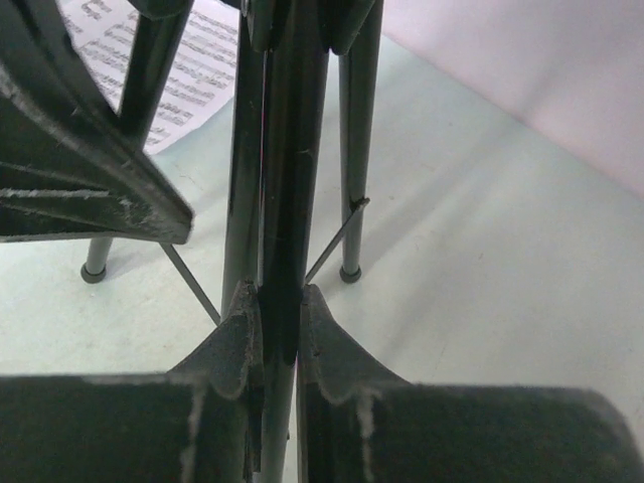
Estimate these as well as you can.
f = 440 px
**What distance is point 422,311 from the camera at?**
Its depth is about 38.8cm.

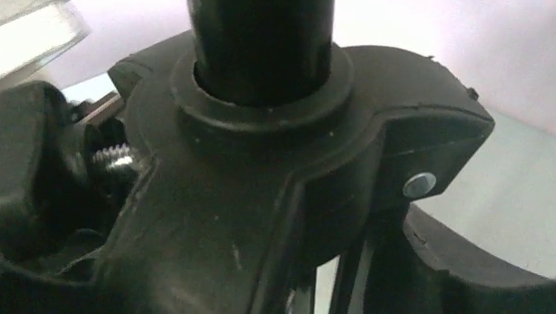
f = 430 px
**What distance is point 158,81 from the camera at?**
Its depth is about 8.2cm.

